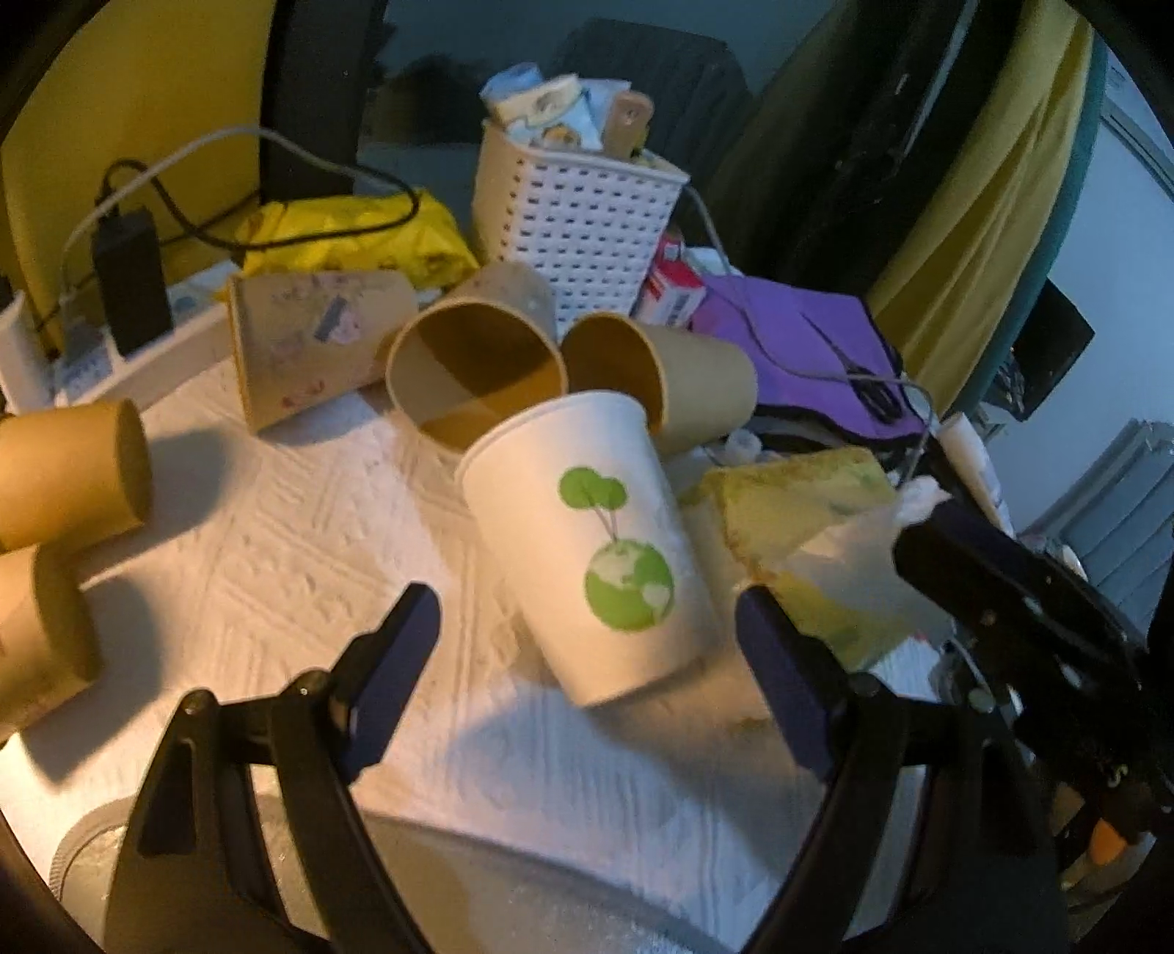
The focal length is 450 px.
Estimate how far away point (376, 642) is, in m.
0.09
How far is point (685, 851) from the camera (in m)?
0.12
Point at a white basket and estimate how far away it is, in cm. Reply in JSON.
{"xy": [585, 220], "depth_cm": 20.7}
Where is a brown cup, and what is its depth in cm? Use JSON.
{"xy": [695, 385], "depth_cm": 17.3}
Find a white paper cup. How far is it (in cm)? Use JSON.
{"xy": [569, 494], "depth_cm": 12.2}
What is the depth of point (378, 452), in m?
0.18
